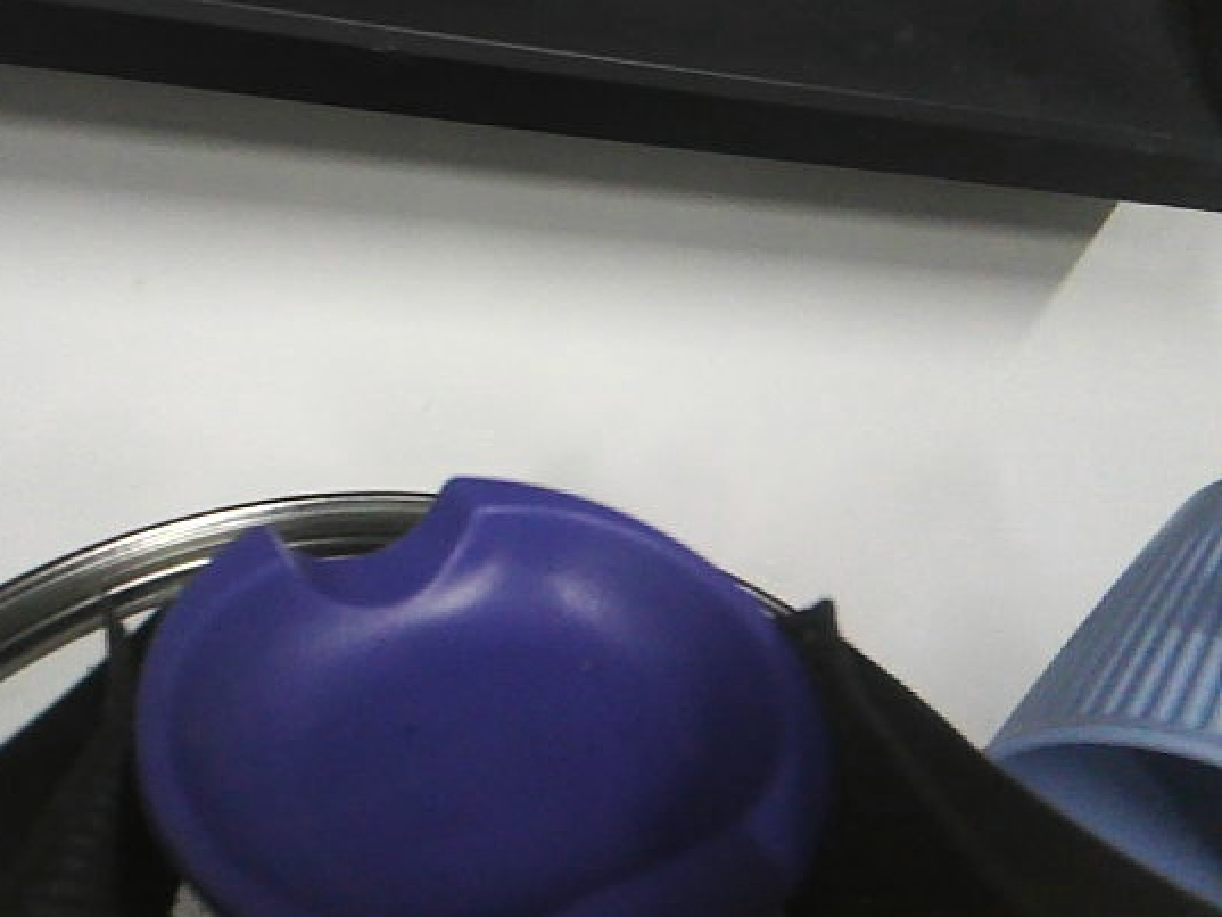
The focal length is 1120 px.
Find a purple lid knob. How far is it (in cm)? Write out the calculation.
Location: (522, 731)
Opposite edges: (137, 719), (818, 719)
Apparent span = 818 − 137 = 681 px
True span ≈ 5.8 cm
Depth = focal length × true span / apparent span = 1120 × 5.8 / 681 = 9.5 cm
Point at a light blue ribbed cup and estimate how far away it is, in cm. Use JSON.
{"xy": [1113, 736], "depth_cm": 18.3}
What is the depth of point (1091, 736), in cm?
18.6
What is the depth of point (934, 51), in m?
0.363
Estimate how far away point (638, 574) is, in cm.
11.0
